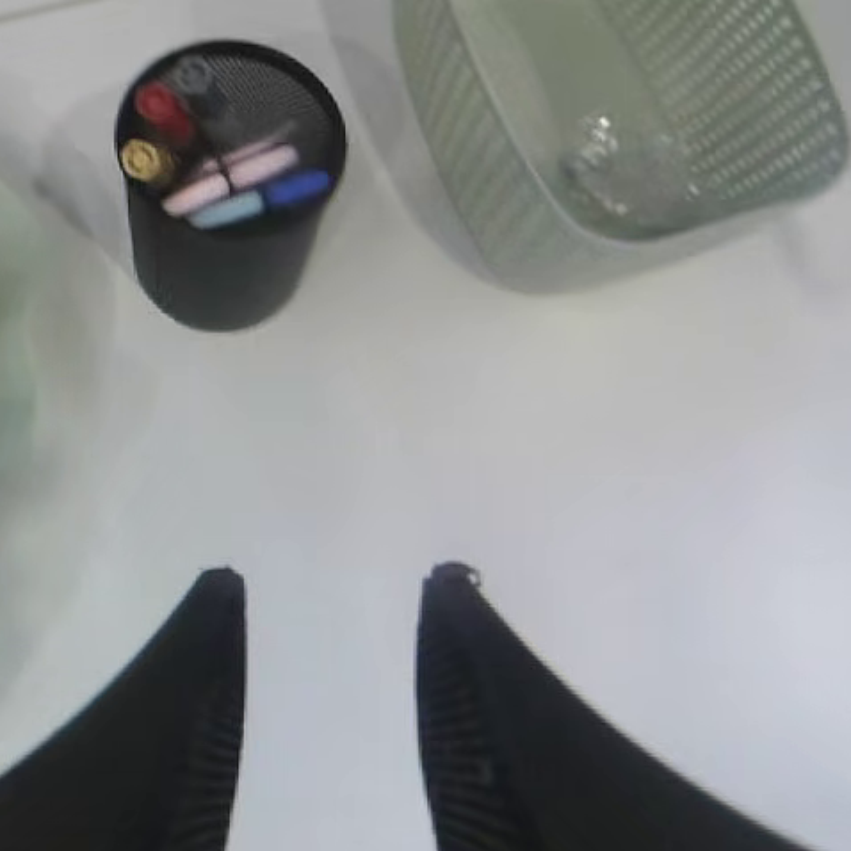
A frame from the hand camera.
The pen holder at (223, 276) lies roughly 23.2 cm from the fingertips.
